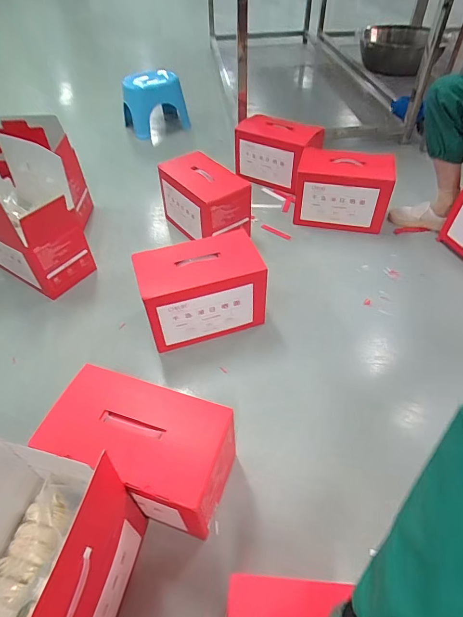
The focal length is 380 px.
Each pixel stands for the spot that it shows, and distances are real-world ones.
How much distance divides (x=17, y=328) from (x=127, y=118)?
1.583m

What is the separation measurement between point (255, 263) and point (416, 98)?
158.8cm

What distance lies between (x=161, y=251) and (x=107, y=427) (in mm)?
465

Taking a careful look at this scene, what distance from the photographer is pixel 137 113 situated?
6.973 ft

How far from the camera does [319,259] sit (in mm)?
1268

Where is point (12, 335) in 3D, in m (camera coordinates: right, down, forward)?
(-0.642, 0.078, 1.104)

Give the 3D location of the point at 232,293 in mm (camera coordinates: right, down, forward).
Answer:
(2, -37, 927)

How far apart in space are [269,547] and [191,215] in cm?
98.6

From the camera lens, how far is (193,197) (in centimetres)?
122.3

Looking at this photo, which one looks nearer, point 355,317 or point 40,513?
point 40,513

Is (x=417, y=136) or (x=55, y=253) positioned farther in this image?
(x=417, y=136)

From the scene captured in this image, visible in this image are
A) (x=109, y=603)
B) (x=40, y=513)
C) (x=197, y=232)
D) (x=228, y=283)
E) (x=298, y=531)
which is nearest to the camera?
(x=109, y=603)

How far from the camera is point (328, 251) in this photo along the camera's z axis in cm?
129.2

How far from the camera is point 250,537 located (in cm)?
70.1

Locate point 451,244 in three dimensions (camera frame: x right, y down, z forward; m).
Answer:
(0.749, -0.219, 1.279)

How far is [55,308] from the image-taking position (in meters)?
1.154

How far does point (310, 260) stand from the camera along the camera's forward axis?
1.264m

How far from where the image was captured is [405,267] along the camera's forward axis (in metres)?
1.241

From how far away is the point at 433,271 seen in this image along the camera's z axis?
122.4 centimetres

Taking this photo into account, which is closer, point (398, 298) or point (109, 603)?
point (109, 603)

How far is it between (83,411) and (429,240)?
1.266 meters

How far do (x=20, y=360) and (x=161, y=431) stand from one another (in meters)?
0.607

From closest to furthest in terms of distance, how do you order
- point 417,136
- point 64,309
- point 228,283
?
1. point 228,283
2. point 64,309
3. point 417,136
